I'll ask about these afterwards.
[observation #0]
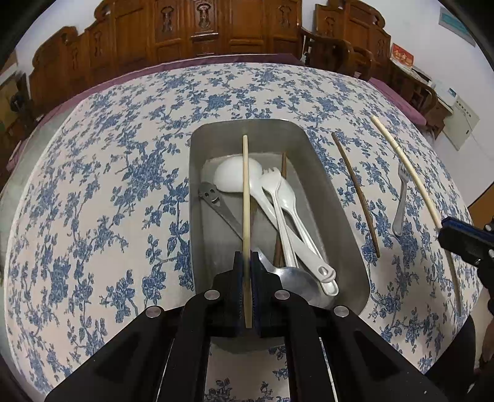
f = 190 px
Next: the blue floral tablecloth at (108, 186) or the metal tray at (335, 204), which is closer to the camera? the metal tray
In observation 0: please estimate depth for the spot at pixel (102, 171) about 22.0 centimeters
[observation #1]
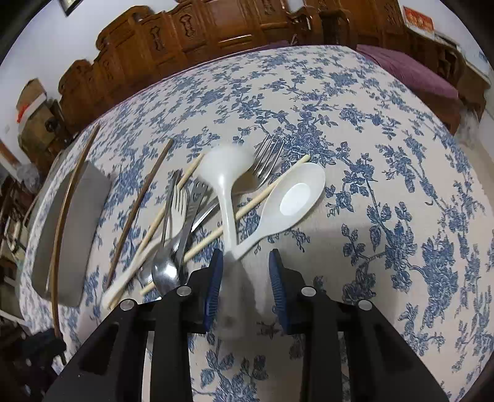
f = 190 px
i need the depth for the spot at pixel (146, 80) about 95.6 centimeters
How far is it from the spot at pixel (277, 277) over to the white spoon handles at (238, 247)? about 5.0 centimeters
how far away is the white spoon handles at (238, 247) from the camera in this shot about 13.8 centimeters
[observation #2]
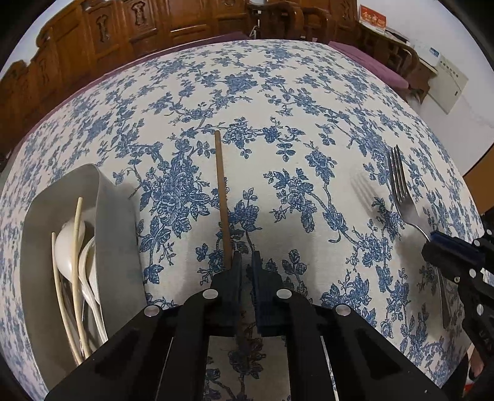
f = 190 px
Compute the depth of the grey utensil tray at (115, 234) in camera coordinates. about 10.2 centimeters
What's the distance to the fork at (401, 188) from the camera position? about 9.9 centimeters
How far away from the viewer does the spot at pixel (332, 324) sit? about 6.0 centimeters
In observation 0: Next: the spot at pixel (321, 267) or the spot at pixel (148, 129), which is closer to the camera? the spot at pixel (321, 267)
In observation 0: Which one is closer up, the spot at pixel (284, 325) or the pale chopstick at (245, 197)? the spot at pixel (284, 325)
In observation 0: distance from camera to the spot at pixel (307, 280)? about 15.1 centimeters
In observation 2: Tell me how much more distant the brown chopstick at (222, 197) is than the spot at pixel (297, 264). about 2.3 centimeters
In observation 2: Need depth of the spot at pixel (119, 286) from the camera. about 8.8 centimeters
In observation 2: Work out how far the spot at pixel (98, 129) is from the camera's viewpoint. about 20.4 centimeters
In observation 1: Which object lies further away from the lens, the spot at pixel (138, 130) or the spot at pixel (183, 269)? the spot at pixel (138, 130)
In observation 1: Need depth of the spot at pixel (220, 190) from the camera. about 14.5 centimeters
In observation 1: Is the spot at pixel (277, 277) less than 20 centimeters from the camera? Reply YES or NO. YES
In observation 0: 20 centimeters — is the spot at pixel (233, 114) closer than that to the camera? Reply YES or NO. NO
